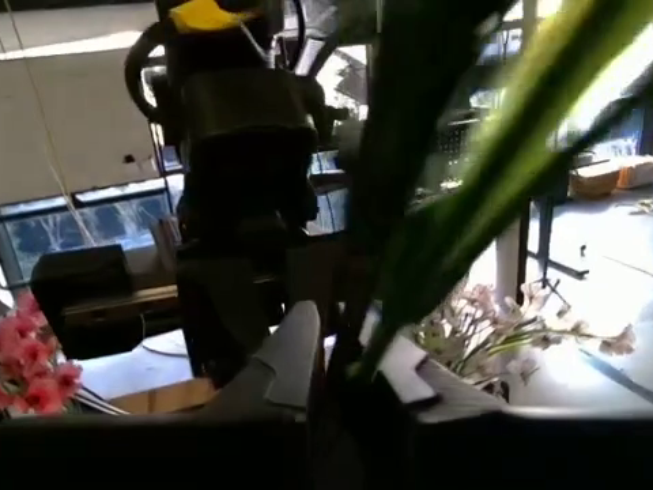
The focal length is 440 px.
deeper object, pixel <263, 131> vs pixel <572, 381>: pixel <572, 381>
distance camera to pixel <169, 27>: 0.20 m
pixel <91, 149> distance from lens: 2.84 m
shallower of pixel <378, 357> and pixel <52, 34>: pixel <378, 357>
